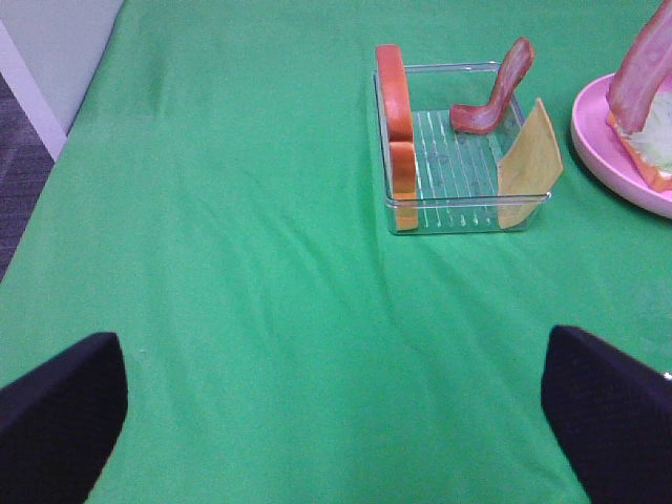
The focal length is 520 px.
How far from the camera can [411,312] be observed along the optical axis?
406 mm

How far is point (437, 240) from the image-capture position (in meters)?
0.451

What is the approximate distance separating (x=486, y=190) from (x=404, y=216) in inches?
3.98

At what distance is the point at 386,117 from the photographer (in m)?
0.391

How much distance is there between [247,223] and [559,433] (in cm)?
38.0

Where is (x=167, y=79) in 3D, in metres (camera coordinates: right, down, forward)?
(-0.197, -0.177, 0.617)

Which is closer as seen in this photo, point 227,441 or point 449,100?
point 227,441

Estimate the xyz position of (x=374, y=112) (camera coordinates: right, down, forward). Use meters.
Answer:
(0.044, -0.127, 0.566)

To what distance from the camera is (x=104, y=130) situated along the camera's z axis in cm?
55.9

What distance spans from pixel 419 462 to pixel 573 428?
251 millimetres

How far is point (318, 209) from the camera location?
1.569 feet

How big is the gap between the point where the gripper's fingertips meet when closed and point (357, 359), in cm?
26.9

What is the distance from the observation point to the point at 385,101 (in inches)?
15.43

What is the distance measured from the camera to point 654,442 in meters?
0.085

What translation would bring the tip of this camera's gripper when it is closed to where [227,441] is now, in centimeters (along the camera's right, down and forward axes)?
(-7.1, 11.0, 22.7)

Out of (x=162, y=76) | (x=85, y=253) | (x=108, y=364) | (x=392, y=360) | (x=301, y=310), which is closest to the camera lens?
(x=108, y=364)

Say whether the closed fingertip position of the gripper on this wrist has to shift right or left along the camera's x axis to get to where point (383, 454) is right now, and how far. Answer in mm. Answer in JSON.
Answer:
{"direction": "right", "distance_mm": 33}

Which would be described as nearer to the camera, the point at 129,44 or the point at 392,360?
the point at 392,360

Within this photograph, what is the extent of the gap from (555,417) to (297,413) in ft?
0.877

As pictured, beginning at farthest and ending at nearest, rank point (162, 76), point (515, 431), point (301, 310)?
1. point (162, 76)
2. point (301, 310)
3. point (515, 431)

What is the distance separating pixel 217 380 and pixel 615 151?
0.423 metres

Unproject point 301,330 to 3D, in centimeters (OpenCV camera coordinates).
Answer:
(-2.5, 7.8, 39.9)

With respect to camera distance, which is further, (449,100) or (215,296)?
(449,100)

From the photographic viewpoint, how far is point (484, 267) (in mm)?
432

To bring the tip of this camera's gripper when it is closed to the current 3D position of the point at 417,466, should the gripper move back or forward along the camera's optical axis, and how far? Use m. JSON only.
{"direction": "forward", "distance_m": 0.214}

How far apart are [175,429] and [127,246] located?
0.176 m

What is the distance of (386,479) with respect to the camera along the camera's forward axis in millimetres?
330
